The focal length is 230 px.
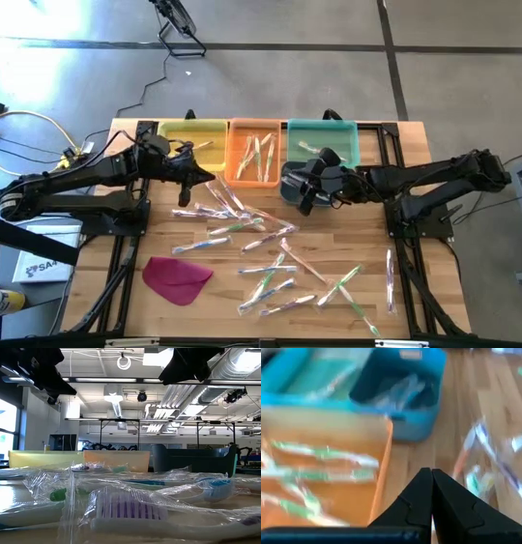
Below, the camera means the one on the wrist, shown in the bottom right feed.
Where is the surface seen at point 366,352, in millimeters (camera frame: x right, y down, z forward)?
(-60, -226, 564)

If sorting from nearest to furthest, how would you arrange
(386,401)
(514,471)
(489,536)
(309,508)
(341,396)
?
(489,536), (309,508), (514,471), (386,401), (341,396)

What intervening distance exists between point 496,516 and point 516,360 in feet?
2.02

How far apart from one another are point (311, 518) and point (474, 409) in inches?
13.33

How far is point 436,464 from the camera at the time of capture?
0.36 metres

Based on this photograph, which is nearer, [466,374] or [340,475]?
[340,475]

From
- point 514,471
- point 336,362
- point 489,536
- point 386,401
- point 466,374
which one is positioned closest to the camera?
point 489,536

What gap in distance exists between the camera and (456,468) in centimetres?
35.3

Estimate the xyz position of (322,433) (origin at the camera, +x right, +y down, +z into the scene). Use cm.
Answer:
(-11.4, -2.0, 39.6)

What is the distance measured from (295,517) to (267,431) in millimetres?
171

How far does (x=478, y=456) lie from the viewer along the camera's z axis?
1.196ft

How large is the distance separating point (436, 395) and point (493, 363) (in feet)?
0.74

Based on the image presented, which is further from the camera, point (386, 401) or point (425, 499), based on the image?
point (386, 401)

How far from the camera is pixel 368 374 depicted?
438 mm

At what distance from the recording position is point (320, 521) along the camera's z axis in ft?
0.99

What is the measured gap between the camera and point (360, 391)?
0.41m

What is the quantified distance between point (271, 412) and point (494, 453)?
36.1cm

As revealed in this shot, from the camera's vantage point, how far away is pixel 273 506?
12.86 inches

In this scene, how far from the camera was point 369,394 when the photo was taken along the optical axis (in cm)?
44.1

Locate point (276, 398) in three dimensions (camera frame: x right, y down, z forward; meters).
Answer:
(-0.186, -0.077, 0.390)

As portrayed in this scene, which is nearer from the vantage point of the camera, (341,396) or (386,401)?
(386,401)

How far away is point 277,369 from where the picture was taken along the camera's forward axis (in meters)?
0.48

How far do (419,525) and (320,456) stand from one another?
1.092 feet
